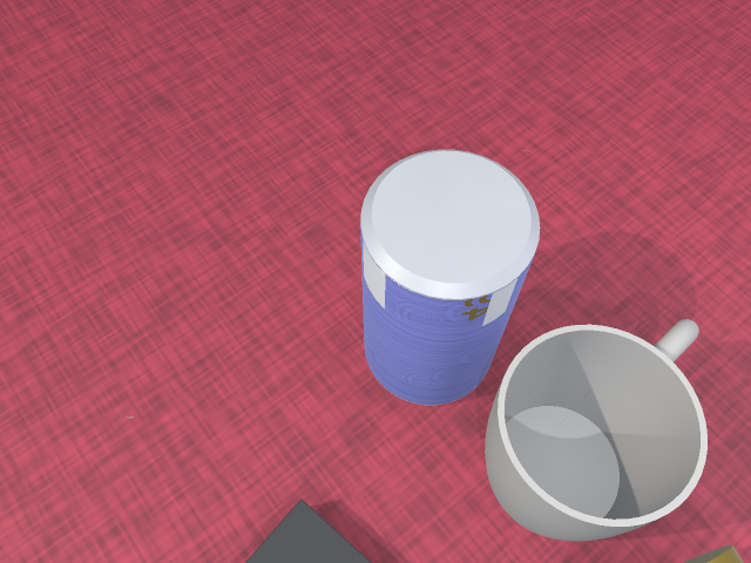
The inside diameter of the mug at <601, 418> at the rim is 7.3 cm.
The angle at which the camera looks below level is 61 degrees.
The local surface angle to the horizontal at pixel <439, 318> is 90 degrees.
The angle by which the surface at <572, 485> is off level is 0 degrees.
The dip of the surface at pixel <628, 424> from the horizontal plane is 82 degrees.
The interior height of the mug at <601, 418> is 7.5 cm.
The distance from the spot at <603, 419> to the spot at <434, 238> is 14.5 cm.
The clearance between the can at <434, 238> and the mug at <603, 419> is 1.3 cm.
